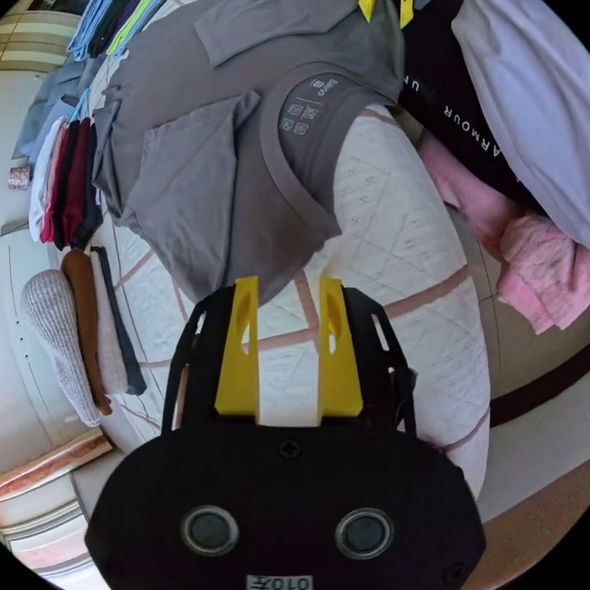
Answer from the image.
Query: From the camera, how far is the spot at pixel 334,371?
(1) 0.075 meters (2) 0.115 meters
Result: 1
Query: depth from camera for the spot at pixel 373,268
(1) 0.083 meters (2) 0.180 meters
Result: 2
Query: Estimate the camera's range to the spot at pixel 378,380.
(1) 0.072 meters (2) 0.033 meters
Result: 1
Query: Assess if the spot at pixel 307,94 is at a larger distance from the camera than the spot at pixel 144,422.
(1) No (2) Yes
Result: 1
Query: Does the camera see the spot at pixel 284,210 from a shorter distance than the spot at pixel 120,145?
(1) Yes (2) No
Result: 1
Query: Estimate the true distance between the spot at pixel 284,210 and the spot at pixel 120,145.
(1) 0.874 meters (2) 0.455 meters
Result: 2
